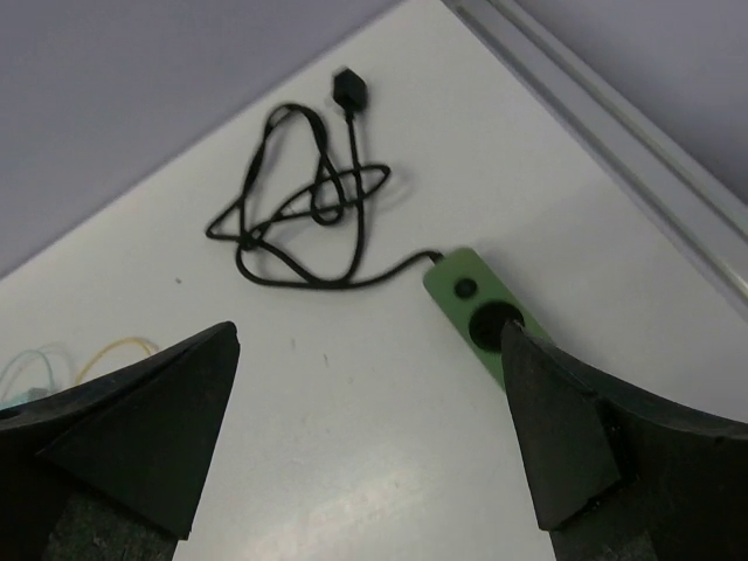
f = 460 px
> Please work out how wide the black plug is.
around 1.7 inches
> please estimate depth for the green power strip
around 13.0 inches
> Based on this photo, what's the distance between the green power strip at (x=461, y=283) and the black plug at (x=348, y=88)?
around 9.3 inches
